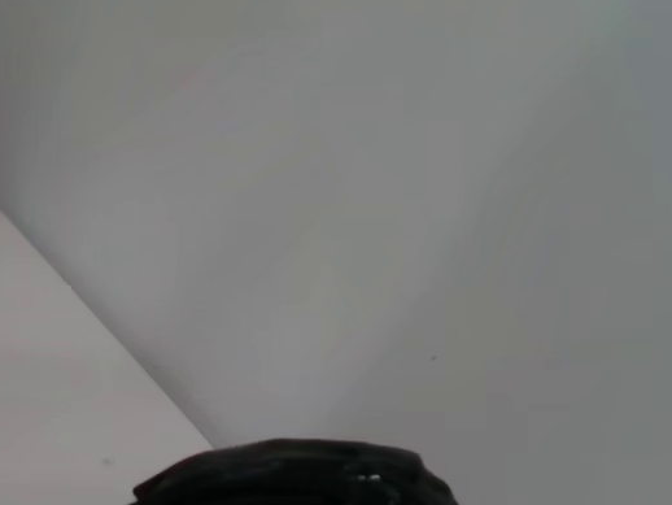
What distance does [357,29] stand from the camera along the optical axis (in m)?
0.561

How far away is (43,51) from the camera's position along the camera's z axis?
0.792 meters

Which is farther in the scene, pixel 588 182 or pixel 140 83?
pixel 140 83

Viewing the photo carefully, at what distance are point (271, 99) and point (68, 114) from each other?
0.850 feet

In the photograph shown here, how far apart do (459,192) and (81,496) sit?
0.950ft

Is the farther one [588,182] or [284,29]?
[284,29]

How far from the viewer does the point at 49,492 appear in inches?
17.28

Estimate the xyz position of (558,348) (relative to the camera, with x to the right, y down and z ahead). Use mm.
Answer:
(126, 55, 447)

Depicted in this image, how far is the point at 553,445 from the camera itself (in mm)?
442

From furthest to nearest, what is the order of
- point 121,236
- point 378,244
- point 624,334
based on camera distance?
point 121,236, point 378,244, point 624,334

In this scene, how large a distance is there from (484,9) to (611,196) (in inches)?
5.89

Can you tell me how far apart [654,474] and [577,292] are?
103 millimetres

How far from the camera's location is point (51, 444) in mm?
479

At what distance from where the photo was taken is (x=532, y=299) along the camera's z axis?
0.460 m

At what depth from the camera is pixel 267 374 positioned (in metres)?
0.572

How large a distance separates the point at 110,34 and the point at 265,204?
0.856 ft

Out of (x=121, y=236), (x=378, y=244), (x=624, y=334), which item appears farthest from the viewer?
(x=121, y=236)

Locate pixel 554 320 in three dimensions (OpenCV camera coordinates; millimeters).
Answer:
(125, 39, 451)

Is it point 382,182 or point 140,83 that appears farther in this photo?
point 140,83

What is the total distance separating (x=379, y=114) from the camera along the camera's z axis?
0.541 meters

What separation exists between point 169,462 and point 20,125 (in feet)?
1.444

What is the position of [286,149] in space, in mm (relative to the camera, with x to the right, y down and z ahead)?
(-37, -77, 588)

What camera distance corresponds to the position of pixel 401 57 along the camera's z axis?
1.757 feet
